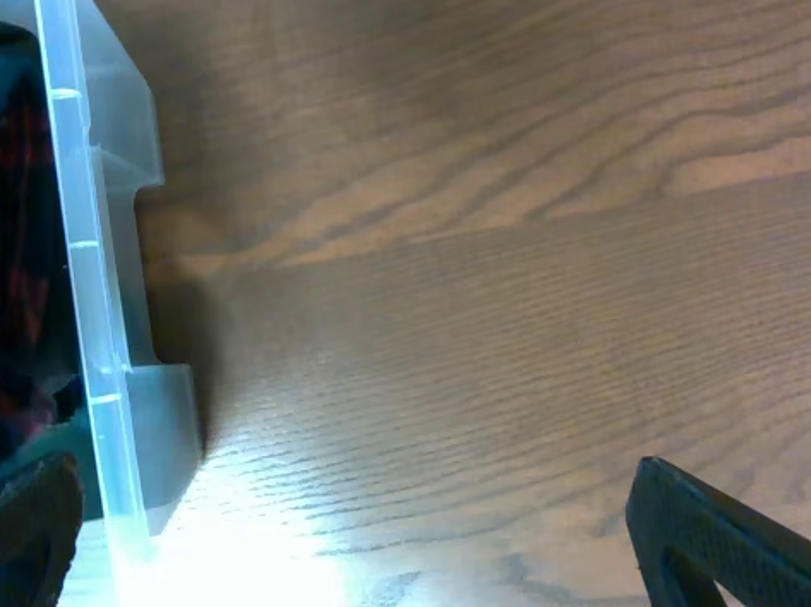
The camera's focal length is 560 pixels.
Prompt: Left or right of the claw is the container at column 146, row 444?
Options: left | right
Response: left

